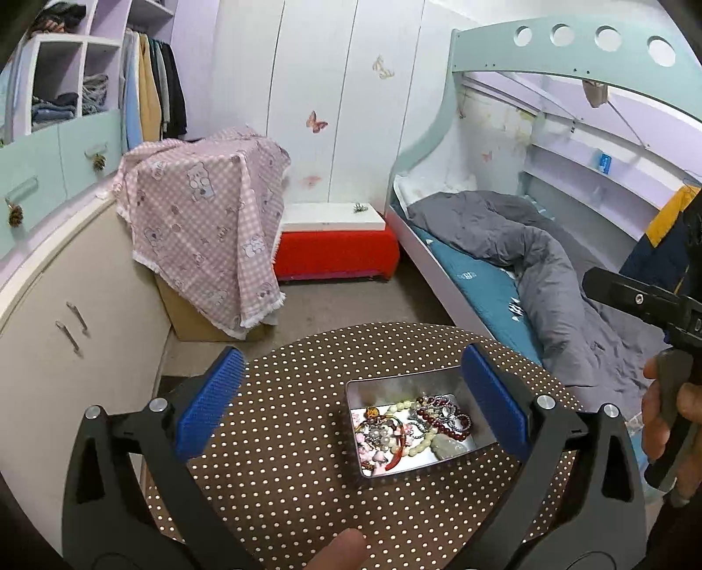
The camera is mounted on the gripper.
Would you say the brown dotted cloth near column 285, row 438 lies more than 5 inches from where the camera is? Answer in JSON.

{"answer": true}

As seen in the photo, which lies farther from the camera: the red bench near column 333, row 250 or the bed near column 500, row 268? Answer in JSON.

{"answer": "red bench"}

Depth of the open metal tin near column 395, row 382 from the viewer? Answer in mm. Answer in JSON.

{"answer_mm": 242}

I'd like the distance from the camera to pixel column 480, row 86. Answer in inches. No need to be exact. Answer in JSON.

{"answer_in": 51}

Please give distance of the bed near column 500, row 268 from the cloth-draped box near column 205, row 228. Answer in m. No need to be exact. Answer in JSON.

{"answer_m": 1.22}

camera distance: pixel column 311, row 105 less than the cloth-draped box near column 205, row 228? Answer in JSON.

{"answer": false}

